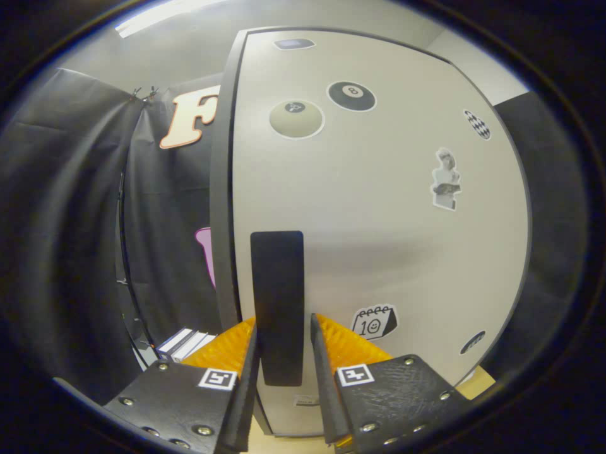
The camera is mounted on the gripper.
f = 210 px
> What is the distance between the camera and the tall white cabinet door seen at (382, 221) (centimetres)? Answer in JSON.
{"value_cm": 14.5}
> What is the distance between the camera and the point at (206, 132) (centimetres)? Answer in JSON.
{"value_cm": 59.0}
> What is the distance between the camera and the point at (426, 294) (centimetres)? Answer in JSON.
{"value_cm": 15.1}
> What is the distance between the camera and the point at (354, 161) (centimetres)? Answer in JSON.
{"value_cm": 14.5}
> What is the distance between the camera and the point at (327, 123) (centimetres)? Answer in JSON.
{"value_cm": 14.5}
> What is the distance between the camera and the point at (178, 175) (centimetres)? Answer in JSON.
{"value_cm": 59.6}
